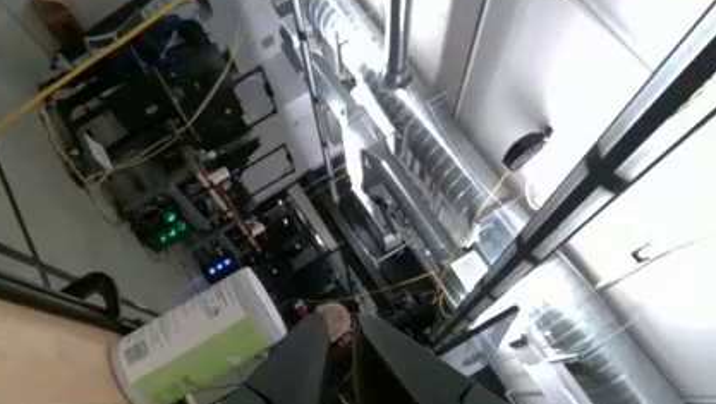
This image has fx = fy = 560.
(1) Give me the range from the camera to pixel (x=605, y=164). Report lengths in cm. Round it. Digits only.
Solution: 280
(2) How far from the camera would you say pixel (x=603, y=403) is in cm? Round it. Digits only.
Solution: 433
(3) From where this photo was taken, how far away is pixel (x=265, y=250) in cm? Round it. Digits only.
Solution: 494
